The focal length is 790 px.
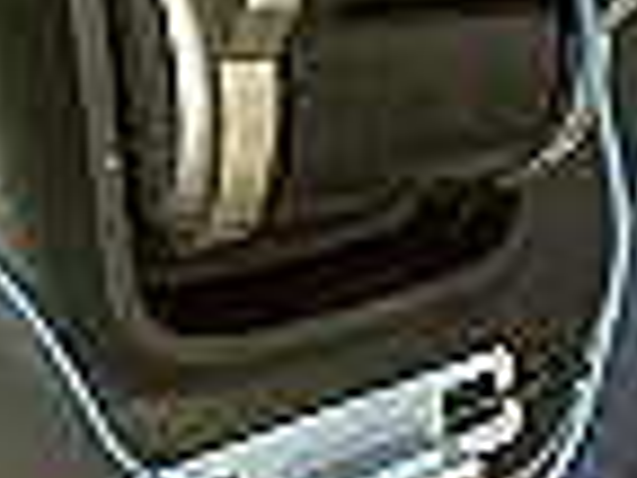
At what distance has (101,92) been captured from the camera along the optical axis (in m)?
0.265

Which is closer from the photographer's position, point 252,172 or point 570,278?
point 252,172

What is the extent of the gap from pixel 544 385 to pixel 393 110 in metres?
0.228

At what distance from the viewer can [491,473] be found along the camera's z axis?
421mm

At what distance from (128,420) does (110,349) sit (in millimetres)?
31

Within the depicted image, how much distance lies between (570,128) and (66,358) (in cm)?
21.5

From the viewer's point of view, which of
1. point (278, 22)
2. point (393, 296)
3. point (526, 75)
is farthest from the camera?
point (393, 296)

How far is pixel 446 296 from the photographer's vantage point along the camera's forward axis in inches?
14.38

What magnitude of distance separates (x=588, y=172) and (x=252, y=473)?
0.822 ft

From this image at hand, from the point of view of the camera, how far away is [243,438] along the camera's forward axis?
13.53 inches

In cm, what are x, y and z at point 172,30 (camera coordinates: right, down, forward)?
(-4.1, -5.9, 23.0)

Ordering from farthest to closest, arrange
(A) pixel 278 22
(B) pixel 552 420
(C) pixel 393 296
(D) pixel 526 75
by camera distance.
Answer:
(B) pixel 552 420
(C) pixel 393 296
(D) pixel 526 75
(A) pixel 278 22

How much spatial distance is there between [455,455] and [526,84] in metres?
0.180

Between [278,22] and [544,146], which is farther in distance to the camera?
[544,146]

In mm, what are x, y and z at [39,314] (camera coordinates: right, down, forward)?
(-102, 28, 295)

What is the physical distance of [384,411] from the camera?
1.245ft

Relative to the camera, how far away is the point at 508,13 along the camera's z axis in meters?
0.274

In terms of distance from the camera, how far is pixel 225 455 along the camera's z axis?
1.110 feet

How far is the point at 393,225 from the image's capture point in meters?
0.416

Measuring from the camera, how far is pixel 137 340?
28.9 cm

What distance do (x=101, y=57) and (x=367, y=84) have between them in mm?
88

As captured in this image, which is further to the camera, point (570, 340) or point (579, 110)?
point (570, 340)

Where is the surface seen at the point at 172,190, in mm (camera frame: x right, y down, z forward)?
(-46, -15, 253)
